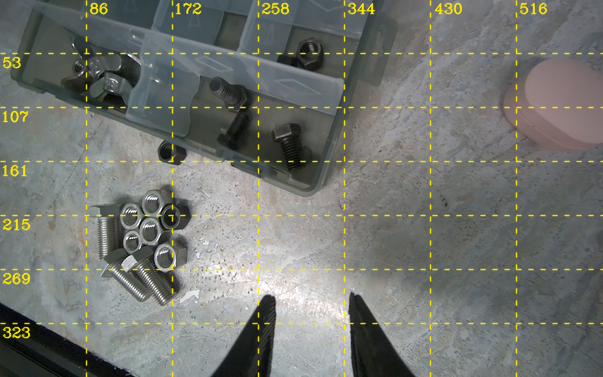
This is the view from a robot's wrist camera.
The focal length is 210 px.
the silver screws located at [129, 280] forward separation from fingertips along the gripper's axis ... 7.3 cm
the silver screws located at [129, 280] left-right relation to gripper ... Left
